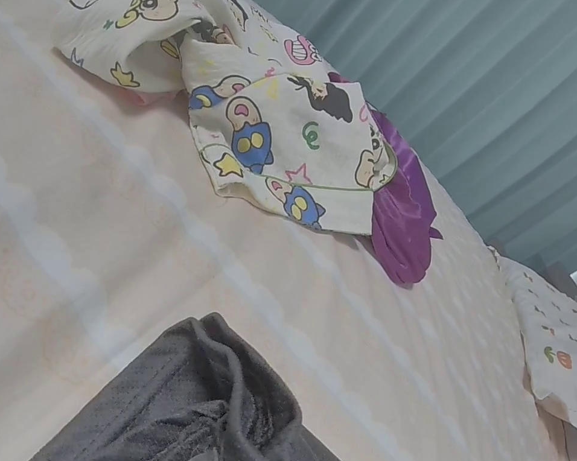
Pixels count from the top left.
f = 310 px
<question>Quick sanity check: the surface at (346, 158) more than 600 mm out from the camera? (Y/N)</question>
<answer>N</answer>
<question>Between the surface at (346, 158) and the surface at (1, 435), what's the distance, in mm? Roughly is fine.</question>
<answer>289</answer>
<question>what depth is the surface at (36, 398) at
Measure in mm. Roughly is fine.</question>
<answer>71</answer>
<question>What's the distance between the surface at (447, 312) and the surface at (37, 301), in mm? Roughly is fine.</question>
<answer>416</answer>
